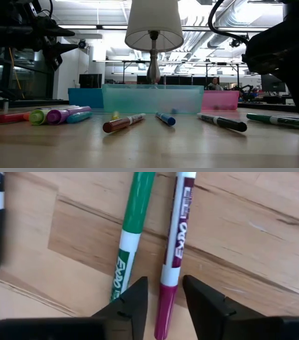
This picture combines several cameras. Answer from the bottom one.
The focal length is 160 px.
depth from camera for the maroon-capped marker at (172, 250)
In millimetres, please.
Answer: 93 millimetres
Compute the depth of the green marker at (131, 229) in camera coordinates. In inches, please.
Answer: 3.6 inches
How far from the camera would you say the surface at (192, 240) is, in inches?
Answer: 3.7 inches
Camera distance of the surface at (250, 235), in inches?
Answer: 3.5 inches
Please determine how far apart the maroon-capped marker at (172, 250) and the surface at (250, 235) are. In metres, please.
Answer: 0.044 metres
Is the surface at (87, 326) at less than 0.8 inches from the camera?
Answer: no
